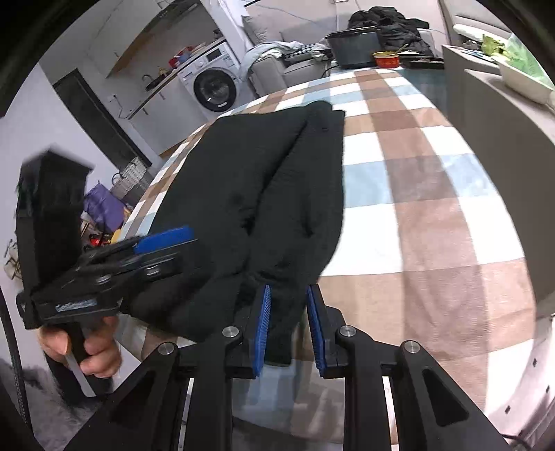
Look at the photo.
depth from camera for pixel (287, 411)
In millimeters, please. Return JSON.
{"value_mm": 117}
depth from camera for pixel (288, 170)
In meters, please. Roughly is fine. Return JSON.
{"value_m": 0.24}
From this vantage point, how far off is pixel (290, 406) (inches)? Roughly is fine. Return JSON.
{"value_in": 5}
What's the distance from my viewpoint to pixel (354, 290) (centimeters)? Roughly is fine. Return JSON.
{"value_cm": 15}
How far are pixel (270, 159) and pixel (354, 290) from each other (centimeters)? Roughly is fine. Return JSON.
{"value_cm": 18}
